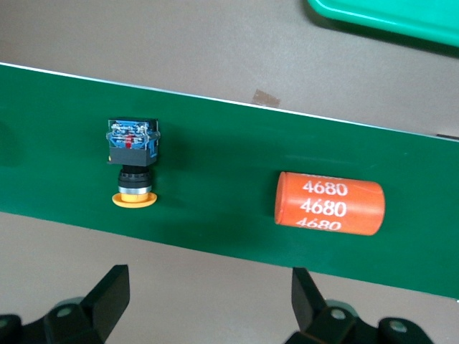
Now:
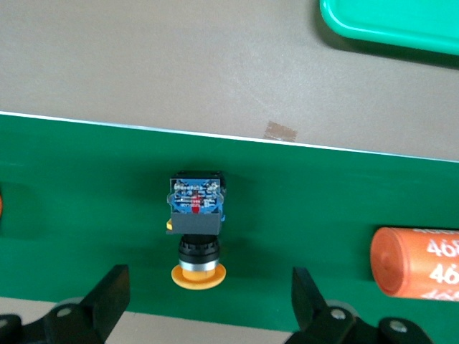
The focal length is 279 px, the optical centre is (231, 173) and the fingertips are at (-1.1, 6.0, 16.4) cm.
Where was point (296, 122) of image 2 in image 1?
[280, 91]
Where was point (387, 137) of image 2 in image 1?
[359, 109]
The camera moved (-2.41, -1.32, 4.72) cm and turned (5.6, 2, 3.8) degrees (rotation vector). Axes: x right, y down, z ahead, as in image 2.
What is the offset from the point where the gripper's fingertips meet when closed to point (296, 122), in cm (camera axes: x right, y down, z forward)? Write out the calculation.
In image 1: (280, 91)
Lens distortion: small
Without the rotation = (280, 91) rotated by (-5.6, -2, -3.8) degrees = (264, 118)
Shift in x = 264 - 296 = -32 px
Pixels from centre = 264 - 231 = 33 px
Depth = (focal length * move right - pixels from centre * move ahead) / shift = (279 * (-2.41) - 33 * 4.72) / (-32) = (-672.39 - 155.76) / (-32) = -828.15 / (-32) = 25.9 cm
Right of the camera = (x - centre x) * depth / focal length = (296 - 231) * 25.9 / 279 = 6.0 cm
Down from the camera = (y - centre y) * depth / focal length = (122 - 173) * 25.9 / 279 = -4.7 cm
Offset = (right, down, depth) - fingertips = (6.0, -4.7, 25.9) - (-1.1, 6.0, 16.4) = (7.1, -10.7, 9.5) cm
Would the fingertips close on that exact spot? no
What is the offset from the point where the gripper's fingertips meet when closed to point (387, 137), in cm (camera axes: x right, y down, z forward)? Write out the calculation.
In image 1: (359, 109)
Lens distortion: small
Without the rotation = (359, 109) rotated by (-5.6, -2, -3.8) degrees = (342, 130)
Shift in x = 342 - 387 = -45 px
Pixels from centre = 342 - 231 = 111 px
Depth = (focal length * move right - pixels from centre * move ahead) / shift = (279 * (-2.41) - 111 * 4.72) / (-45) = (-672.39 - 523.92) / (-45) = -1196.31 / (-45) = 26.6 cm
Right of the camera ≈ 15.0 cm
Down from the camera ≈ -3.5 cm
Offset = (right, down, depth) - fingertips = (15.0, -3.5, 26.6) - (-1.1, 6.0, 16.4) = (16.1, -9.5, 10.2) cm
Would the fingertips close on that exact spot? no
